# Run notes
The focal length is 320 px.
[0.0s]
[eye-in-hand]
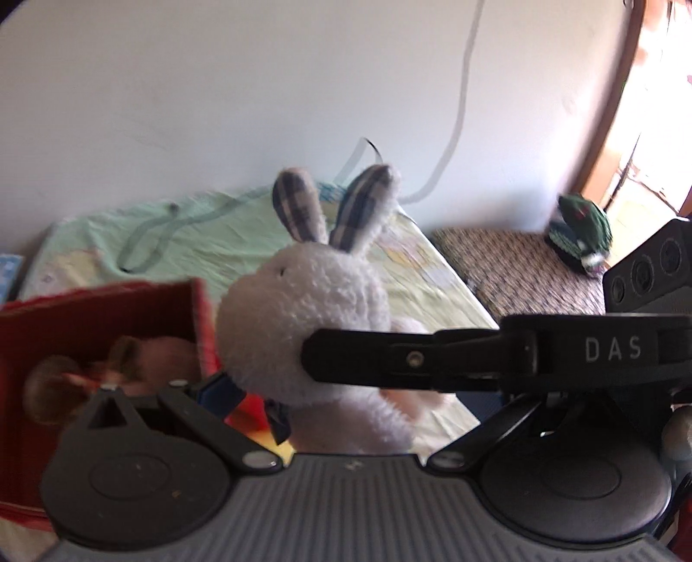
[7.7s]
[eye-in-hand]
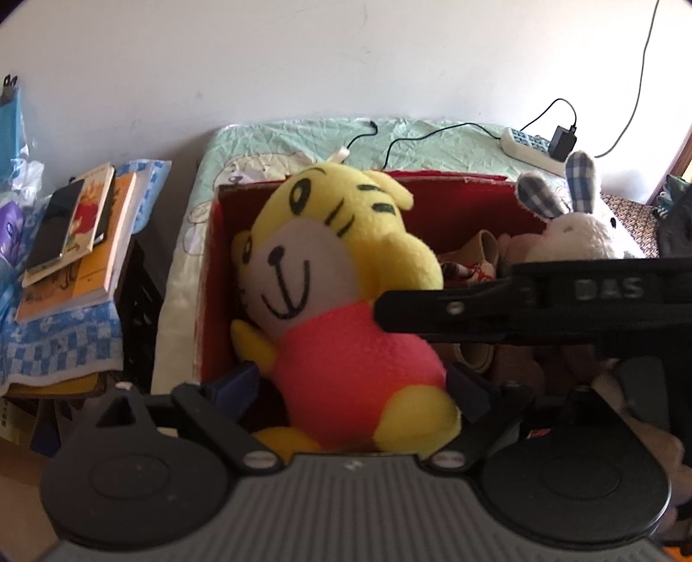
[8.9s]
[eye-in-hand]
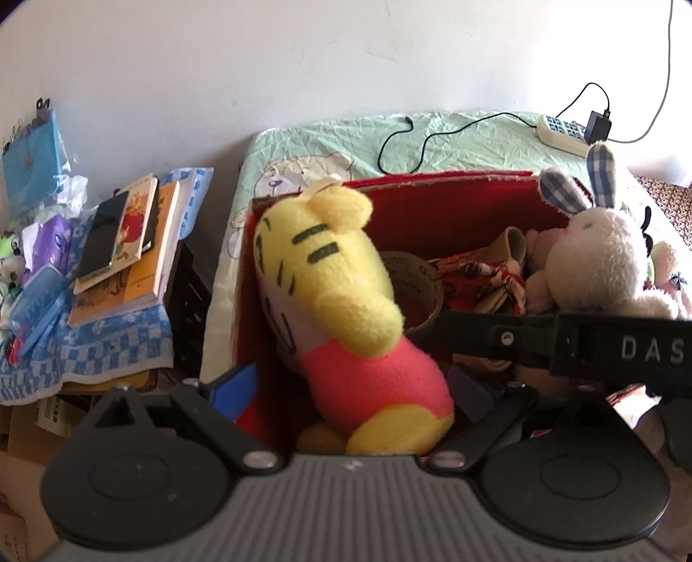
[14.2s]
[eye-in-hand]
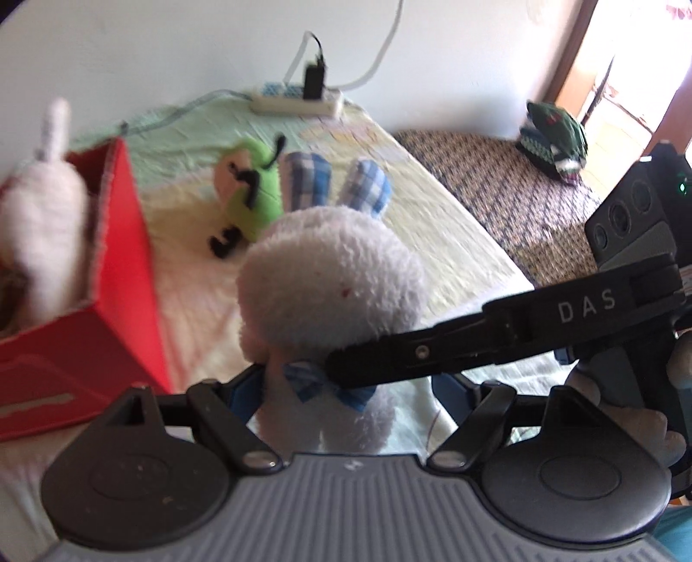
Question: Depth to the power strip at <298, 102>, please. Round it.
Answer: Around 0.50 m

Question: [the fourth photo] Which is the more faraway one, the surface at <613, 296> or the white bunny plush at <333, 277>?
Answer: The white bunny plush at <333, 277>

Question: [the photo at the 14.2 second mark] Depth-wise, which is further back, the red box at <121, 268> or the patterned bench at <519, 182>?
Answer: The patterned bench

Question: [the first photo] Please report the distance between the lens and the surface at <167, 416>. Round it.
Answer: Around 0.08 m

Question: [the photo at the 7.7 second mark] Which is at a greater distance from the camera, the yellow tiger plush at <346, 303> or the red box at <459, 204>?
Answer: The red box

